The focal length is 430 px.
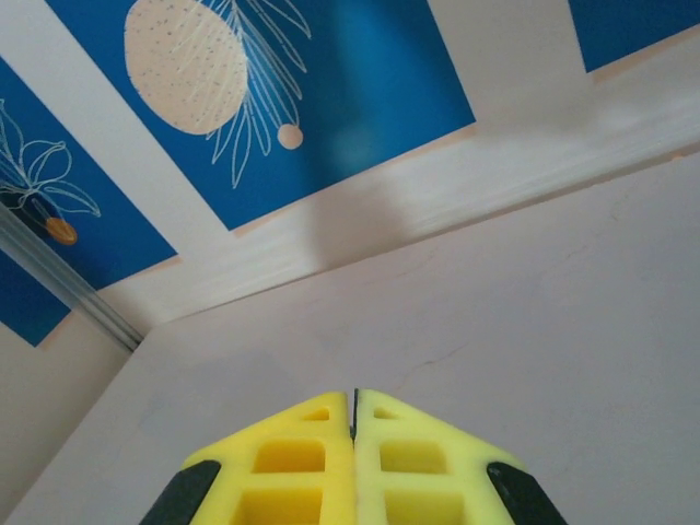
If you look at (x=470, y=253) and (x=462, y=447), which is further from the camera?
(x=470, y=253)

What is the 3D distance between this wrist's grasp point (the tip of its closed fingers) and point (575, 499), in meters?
0.270

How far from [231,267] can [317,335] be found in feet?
0.848

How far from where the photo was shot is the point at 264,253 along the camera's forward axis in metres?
0.721

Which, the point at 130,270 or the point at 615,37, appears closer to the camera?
the point at 615,37

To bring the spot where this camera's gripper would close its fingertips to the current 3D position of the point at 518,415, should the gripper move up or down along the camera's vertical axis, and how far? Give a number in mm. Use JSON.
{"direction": "down", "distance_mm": 90}

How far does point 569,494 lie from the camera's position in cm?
28.5

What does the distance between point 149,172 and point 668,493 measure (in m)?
0.708

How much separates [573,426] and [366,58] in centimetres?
43.4

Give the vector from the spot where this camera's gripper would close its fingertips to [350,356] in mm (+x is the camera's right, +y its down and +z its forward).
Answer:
(2, 77, 416)

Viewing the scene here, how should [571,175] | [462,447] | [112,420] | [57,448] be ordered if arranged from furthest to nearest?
[57,448]
[112,420]
[571,175]
[462,447]

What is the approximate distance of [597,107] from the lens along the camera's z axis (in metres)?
0.486

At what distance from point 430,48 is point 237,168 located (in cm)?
31.3

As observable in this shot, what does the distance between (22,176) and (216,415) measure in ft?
1.773

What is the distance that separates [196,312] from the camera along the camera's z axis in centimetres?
85.1

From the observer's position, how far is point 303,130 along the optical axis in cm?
57.6

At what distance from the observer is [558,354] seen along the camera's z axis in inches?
14.57

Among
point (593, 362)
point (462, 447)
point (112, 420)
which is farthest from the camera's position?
point (112, 420)

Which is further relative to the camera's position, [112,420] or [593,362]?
[112,420]

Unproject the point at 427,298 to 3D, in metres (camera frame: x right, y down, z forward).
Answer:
(0.096, 0.043, 0.521)

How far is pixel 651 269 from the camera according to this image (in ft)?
1.271

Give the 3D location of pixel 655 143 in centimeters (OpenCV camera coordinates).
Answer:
(35.8, -13.8, 49.5)

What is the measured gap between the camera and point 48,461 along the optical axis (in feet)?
2.413

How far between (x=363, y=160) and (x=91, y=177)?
455 millimetres

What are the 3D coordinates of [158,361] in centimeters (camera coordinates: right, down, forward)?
(-34.3, 17.9, 77.2)

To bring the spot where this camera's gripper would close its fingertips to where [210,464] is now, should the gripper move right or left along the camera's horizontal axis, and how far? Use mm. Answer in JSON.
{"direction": "left", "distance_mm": 22}

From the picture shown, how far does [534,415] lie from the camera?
1.115 ft
